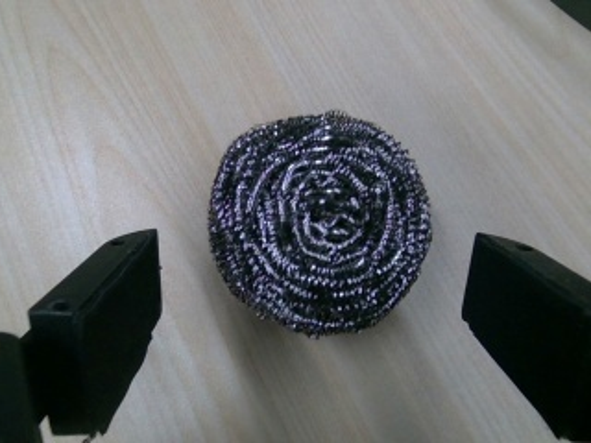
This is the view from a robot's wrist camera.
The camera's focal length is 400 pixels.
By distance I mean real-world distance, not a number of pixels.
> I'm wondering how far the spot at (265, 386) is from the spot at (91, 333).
roughly 80 millimetres
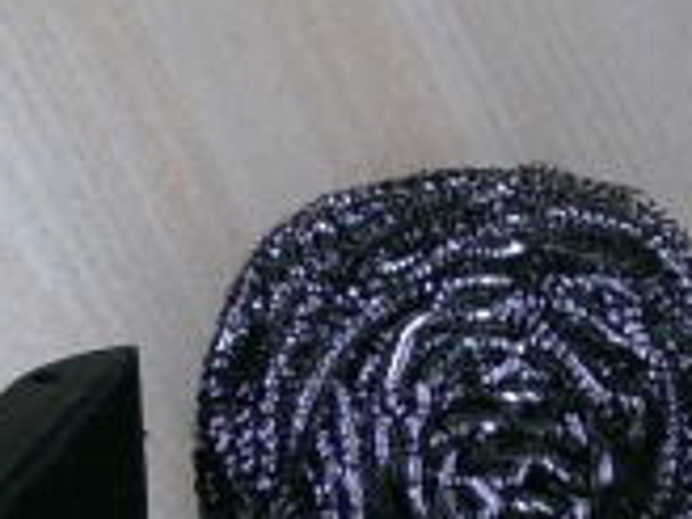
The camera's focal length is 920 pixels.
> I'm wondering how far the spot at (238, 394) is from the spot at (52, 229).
roughly 53 millimetres
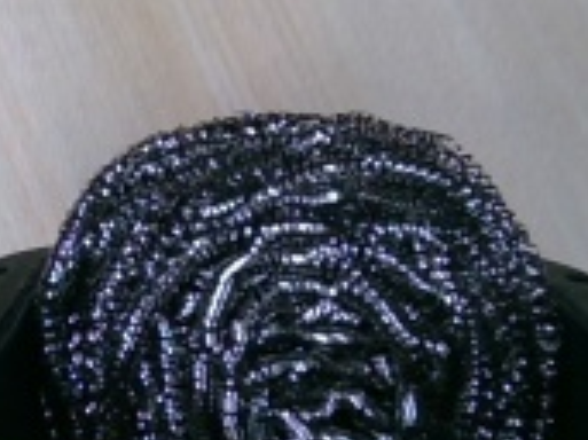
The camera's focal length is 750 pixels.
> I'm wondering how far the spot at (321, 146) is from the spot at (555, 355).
roughly 30 millimetres
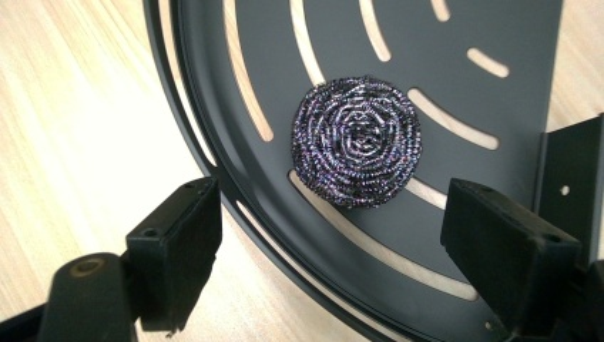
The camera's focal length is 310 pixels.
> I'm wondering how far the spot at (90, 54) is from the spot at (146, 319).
roughly 187 millimetres
